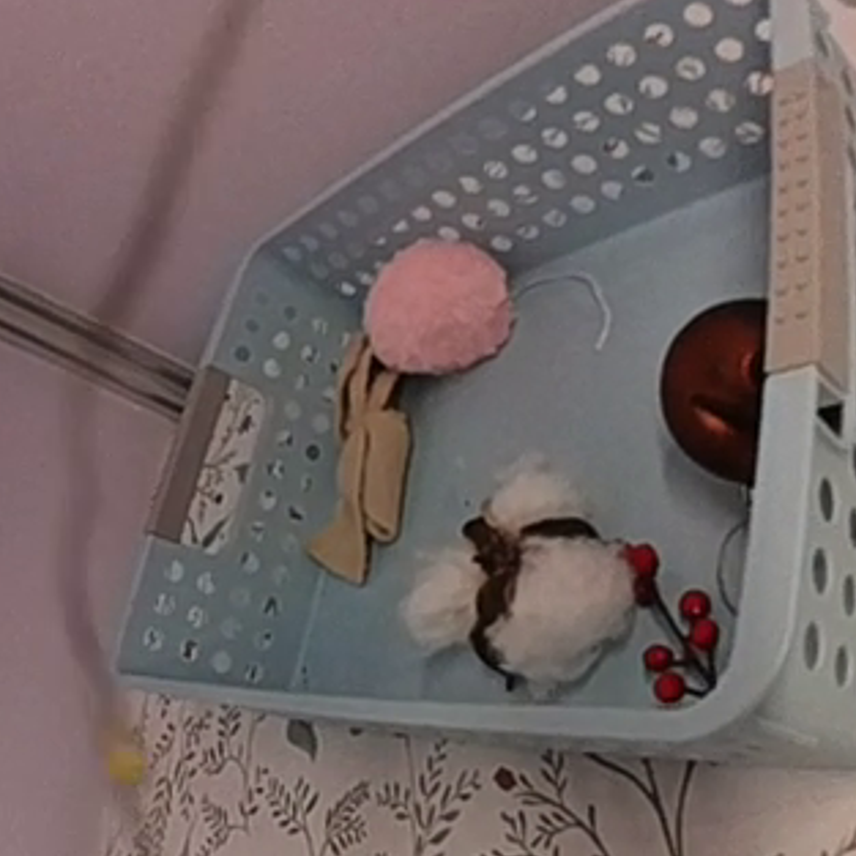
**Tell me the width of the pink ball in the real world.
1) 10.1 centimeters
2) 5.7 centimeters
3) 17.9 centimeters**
2

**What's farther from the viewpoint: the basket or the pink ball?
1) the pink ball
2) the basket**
1

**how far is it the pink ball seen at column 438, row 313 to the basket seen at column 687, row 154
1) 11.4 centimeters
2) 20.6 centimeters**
1

